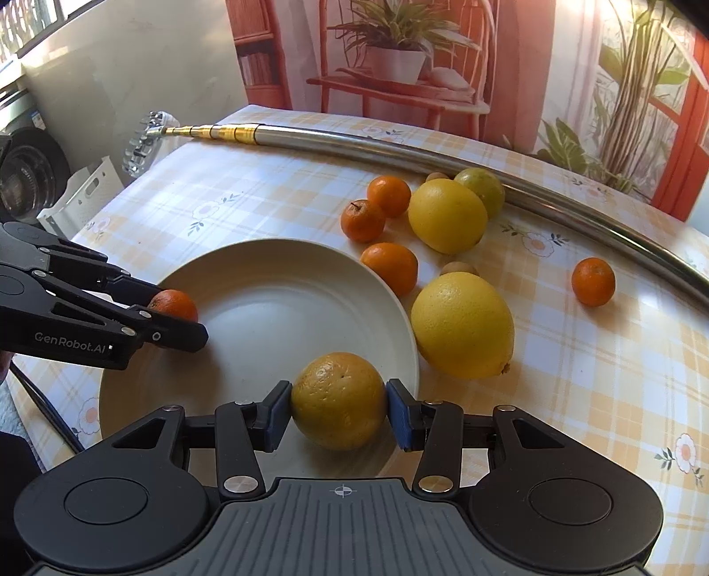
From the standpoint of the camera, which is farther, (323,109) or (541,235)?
(323,109)

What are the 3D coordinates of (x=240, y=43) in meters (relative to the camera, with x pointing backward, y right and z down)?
(-0.697, -0.291, -0.779)

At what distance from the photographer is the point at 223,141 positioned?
0.42m

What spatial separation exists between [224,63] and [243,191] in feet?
3.30

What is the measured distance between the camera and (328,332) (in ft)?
0.68

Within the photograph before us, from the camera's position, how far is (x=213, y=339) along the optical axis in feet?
0.70

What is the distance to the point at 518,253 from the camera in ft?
0.80

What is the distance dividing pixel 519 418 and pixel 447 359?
8.4cm

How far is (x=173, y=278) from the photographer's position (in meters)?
0.22

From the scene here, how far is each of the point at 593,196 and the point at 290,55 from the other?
78.6 centimetres

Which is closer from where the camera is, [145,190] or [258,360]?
[258,360]

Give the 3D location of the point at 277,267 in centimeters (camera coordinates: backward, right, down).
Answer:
(-23.4, -4.5, -3.1)

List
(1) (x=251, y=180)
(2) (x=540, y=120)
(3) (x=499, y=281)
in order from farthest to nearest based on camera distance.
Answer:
(2) (x=540, y=120) → (1) (x=251, y=180) → (3) (x=499, y=281)

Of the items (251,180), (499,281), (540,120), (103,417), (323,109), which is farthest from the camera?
(323,109)

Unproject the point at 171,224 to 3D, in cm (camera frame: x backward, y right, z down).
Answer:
(-31.1, -17.9, -9.1)

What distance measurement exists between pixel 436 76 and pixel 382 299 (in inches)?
24.76

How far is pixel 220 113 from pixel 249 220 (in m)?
1.10

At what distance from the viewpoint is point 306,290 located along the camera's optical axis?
228mm

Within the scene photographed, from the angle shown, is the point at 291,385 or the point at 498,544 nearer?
the point at 498,544

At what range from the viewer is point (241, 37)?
2.222ft

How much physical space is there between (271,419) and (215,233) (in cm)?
23.9

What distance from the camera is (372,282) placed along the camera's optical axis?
203mm

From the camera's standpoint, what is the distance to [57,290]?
115mm
